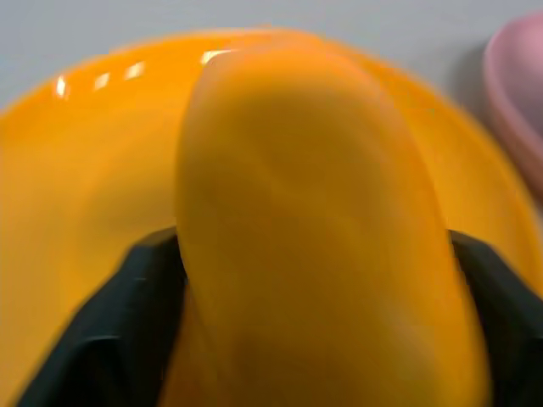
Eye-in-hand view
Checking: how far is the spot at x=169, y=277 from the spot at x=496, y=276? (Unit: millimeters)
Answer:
Somewhere around 69 millimeters.
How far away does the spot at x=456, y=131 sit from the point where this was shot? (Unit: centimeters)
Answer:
14.3 centimeters from the camera.
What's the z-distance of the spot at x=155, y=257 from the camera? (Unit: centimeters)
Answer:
About 7.0 centimeters from the camera.
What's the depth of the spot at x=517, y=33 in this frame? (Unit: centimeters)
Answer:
19.3 centimeters.
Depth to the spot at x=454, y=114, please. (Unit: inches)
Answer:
Somewhere near 5.8 inches.
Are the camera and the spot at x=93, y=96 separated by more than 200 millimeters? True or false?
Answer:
False
